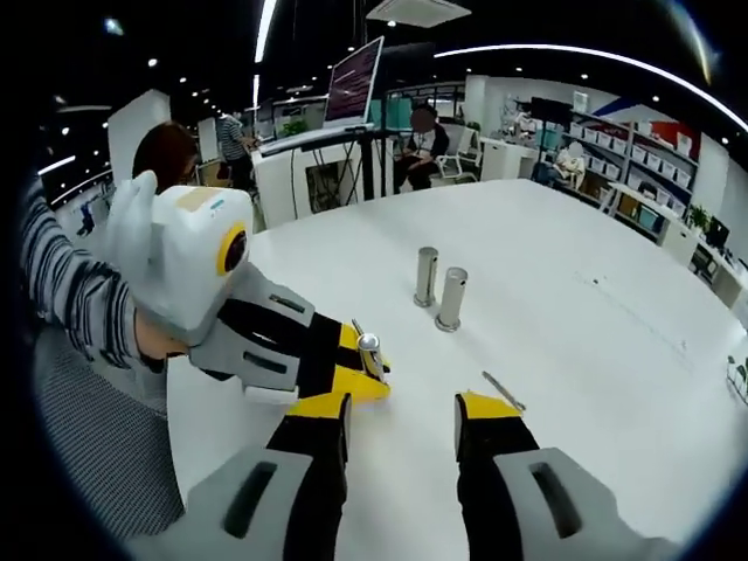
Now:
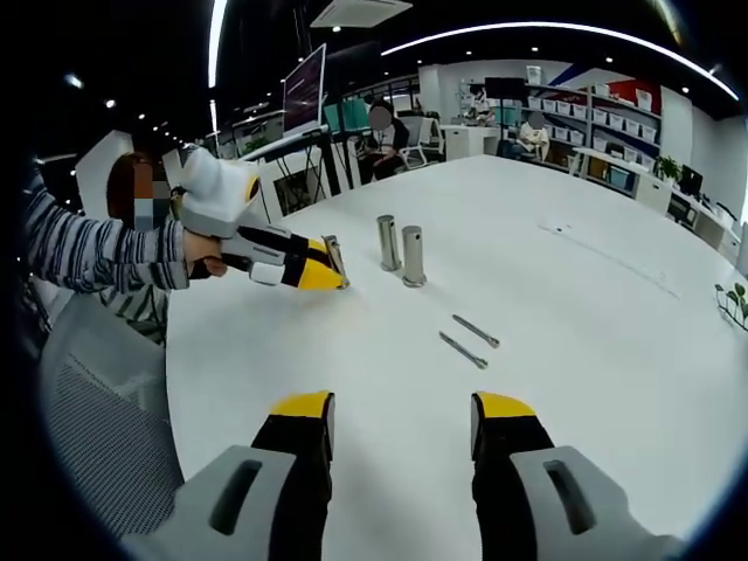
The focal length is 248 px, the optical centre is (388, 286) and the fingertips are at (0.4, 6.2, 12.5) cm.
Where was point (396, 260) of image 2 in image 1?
[431, 296]
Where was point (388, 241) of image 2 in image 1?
[427, 275]
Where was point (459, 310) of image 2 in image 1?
[489, 365]
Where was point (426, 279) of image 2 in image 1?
[459, 325]
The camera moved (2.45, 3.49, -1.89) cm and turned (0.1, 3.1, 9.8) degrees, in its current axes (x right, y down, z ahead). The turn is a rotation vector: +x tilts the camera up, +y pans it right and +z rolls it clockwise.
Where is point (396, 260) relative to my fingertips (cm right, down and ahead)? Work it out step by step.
Match in image 1: (431, 296)
Lens distortion: small
Without the rotation = (431, 296) rotated by (-0.1, -3.1, -9.8) degrees = (418, 290)
Shift in y = 290 - 260 = 30 px
Pixels from centre = 290 - 286 = 4 px
Depth = (focal length * move down - pixels from centre * move ahead) / shift = (248 * 3.49 - 4 * (-1.89)) / 30 = (865.52 - (-7.56)) / 30 = 873.08 / 30 = 29.1 cm
Right of the camera = (x - centre x) * depth / focal length = (396 - 388) * 29.1 / 248 = 0.9 cm
Down from the camera = (y - centre y) * depth / focal length = (260 - 286) * 29.1 / 248 = -3.1 cm
From the fingertips = (right, down, depth) - fingertips = (0.9, -3.1, 29.1) - (0.4, 6.2, 12.5) = (0.5, -9.3, 16.6) cm
Is that point where the fingertips would close? no
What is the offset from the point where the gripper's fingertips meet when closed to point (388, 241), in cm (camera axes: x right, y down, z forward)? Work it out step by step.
Match in image 1: (427, 275)
Lens distortion: small
Without the rotation = (427, 275) rotated by (-0.1, -3.1, -9.8) degrees = (411, 270)
Shift in y = 270 - 241 = 29 px
Pixels from centre = 270 - 286 = -16 px
Depth = (focal length * move down - pixels from centre * move ahead) / shift = (248 * 3.49 - (-16) * (-1.89)) / 29 = (865.52 - 30.24) / 29 = 835.28 / 29 = 28.8 cm
Right of the camera = (x - centre x) * depth / focal length = (388 - 388) * 28.8 / 248 = 0.0 cm
Down from the camera = (y - centre y) * depth / focal length = (241 - 286) * 28.8 / 248 = -5.2 cm
From the fingertips = (right, down, depth) - fingertips = (0.0, -5.2, 28.8) - (0.4, 6.2, 12.5) = (-0.4, -11.4, 16.3) cm
Is that point where the fingertips would close? no
